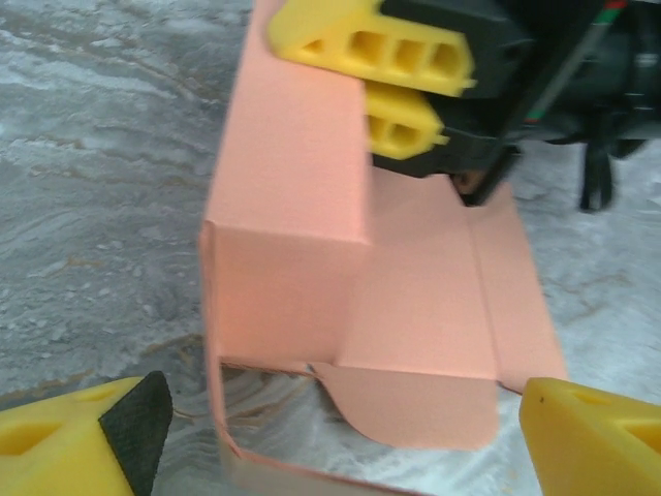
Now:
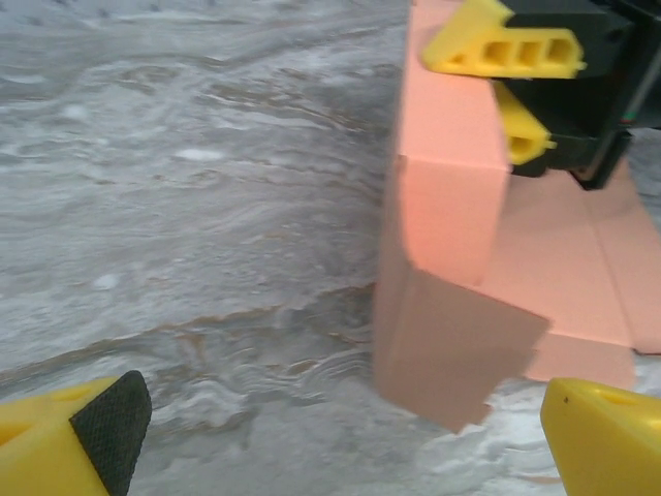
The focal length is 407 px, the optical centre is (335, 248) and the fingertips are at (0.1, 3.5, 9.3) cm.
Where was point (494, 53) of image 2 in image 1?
[364, 44]
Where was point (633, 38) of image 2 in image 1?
[533, 55]
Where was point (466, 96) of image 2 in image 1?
[322, 103]
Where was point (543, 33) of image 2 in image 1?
[428, 32]
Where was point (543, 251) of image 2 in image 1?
[418, 267]
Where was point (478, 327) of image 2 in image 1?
out of view
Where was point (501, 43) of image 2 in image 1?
[374, 35]
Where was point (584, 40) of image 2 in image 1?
[476, 51]
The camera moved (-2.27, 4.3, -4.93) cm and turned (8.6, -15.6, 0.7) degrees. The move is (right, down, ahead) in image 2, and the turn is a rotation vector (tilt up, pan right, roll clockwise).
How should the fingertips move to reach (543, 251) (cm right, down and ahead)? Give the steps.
Same point in image 1: (418, 267)
Lens distortion: small
Without the rotation = (418, 267) rotated by (-8.6, 15.6, -0.7) degrees = (547, 333)
Disparity in y = 333 - 251 = 82 px
Pixels from centre = 333 - 248 = 85 px
Depth = (focal length · move down - pixels from centre · move ahead) / disparity = (407 · 4.3 - 85 · (-4.93)) / 82 = (1750.1 - (-419.05)) / 82 = 2169.15 / 82 = 26.5 cm
Right of the camera ≈ 13.7 cm
Down from the camera ≈ 0.2 cm
Offset = (right, down, depth) - fingertips = (13.7, 0.2, 26.5) - (0.1, 3.5, 9.3) = (13.6, -3.3, 17.2) cm
If I closed now, would that point be between the fingertips? no
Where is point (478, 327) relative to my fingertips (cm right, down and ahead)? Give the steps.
Same point in image 1: out of view, so can't triangulate
Depth by eye ≈ 12.1 cm
Right of the camera = (x - centre x) · depth / focal length = (478 - 335) · 12.1 / 407 = 4.3 cm
Down from the camera = (y - centre y) · depth / focal length = (327 - 248) · 12.1 / 407 = 2.3 cm
Offset = (right, down, depth) - fingertips = (4.3, 2.3, 12.1) - (0.1, 3.5, 9.3) = (4.2, -1.2, 2.8) cm
If I closed now, would that point be between the fingertips? no
